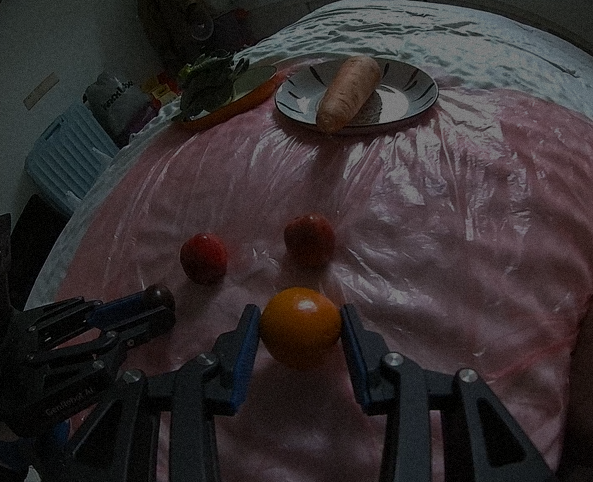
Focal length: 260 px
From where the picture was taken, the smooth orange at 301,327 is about 0.101 m away.
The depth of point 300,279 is 0.157 m.
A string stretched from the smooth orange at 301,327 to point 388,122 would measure 0.189 m.
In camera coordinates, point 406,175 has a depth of 0.168 m.
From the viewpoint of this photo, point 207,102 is 0.314 m away.
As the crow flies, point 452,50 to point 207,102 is 0.412 m.
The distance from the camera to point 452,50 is 0.279 m.
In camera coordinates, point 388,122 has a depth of 0.199 m.
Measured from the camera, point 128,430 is 0.042 m away.
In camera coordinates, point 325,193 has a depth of 0.183 m.
